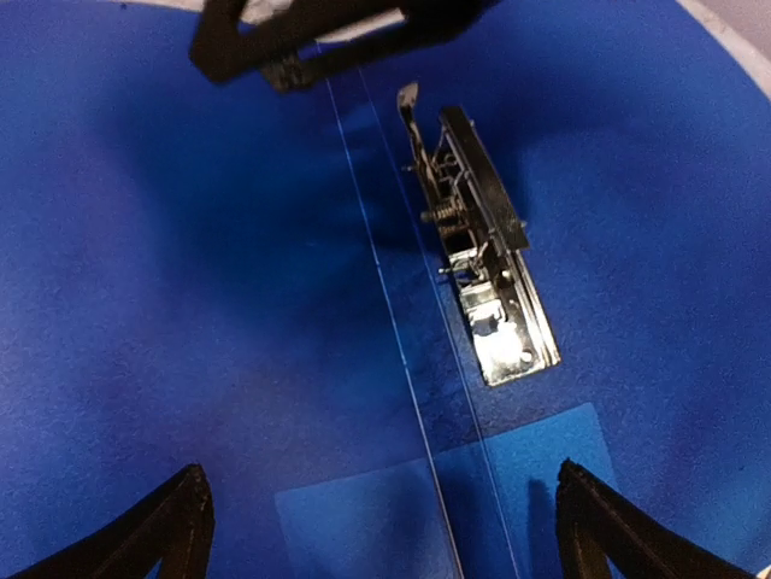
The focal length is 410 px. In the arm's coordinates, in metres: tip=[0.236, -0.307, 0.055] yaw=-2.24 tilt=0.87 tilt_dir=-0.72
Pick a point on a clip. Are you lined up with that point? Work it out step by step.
Clip: pixel (482, 267)
Spot straight below the gripper: (377, 488)
Error right in the picture ≈ 0.039 m
Error up in the picture ≈ 0.079 m
Picture right, in the arm's axes = (cos(yaw), sin(yaw)) = (cos(-2.24), sin(-2.24)) = (-0.620, -0.784)
Picture up, in the arm's axes = (-sin(yaw), cos(yaw)) = (0.784, -0.620)
Move = error right × picture right + error up × picture up = 0.039 × (-0.620, -0.784) + 0.079 × (0.784, -0.620) = (0.038, -0.080) m
Goal = tip + move = (0.236, -0.307) + (0.038, -0.080) = (0.274, -0.387) m
Distance to move = √(0.038² + (-0.080)²) = 0.089 m
Lined up (within 0.02 m)? 0.089 ≥ 0.02, so no
